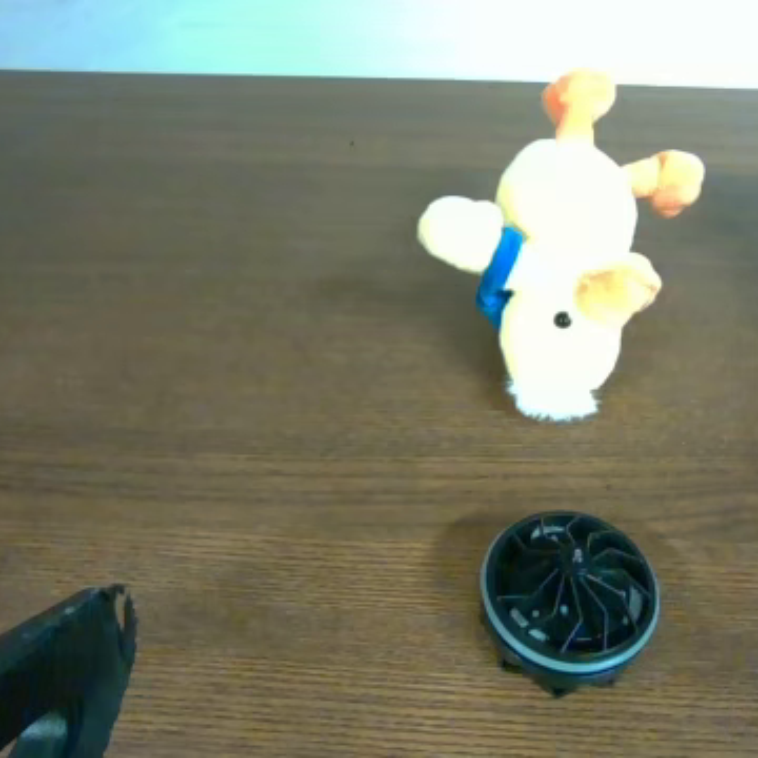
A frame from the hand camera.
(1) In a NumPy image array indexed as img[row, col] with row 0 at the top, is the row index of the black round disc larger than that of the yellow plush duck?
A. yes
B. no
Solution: A
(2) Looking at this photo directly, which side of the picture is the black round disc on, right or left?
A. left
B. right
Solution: B
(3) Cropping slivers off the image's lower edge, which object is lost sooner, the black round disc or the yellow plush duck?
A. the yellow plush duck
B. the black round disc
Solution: B
